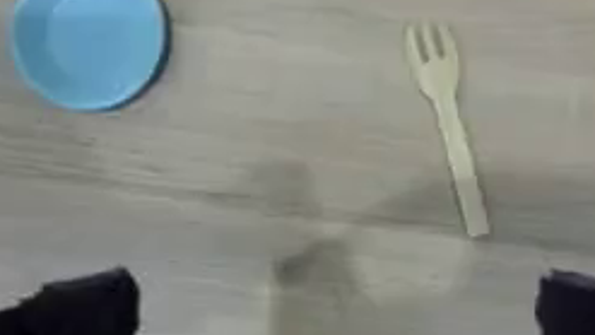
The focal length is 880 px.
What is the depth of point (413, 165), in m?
0.462
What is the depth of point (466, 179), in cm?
45.8
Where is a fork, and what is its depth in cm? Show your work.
Position in the image: (449, 116)
Endpoints: (424, 23), (477, 238)
Apparent size = √((477 − 424)² + (238 − 23)²) = 221 px
Physical size ≈ 11.6 cm
Distance = focal length × physical size / apparent size = 880 × 11.6 / 221 = 46.2 cm
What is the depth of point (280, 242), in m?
0.462
